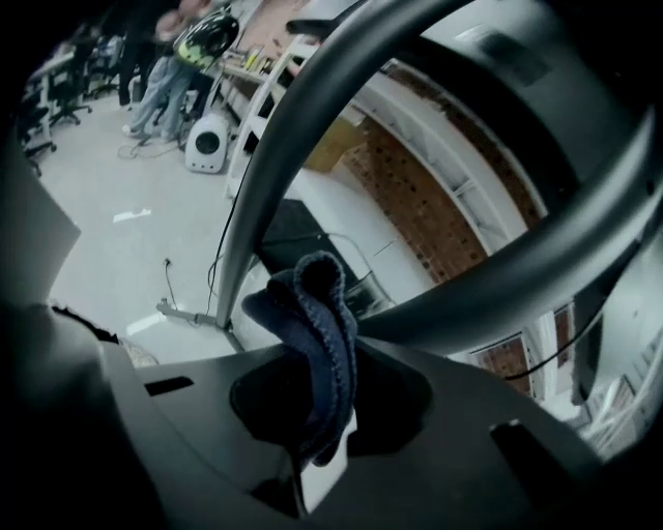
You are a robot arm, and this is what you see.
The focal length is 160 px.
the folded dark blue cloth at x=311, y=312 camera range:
7.6 centimetres.
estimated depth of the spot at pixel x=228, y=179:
90.2 centimetres.
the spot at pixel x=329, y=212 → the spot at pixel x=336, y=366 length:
50.5 centimetres.
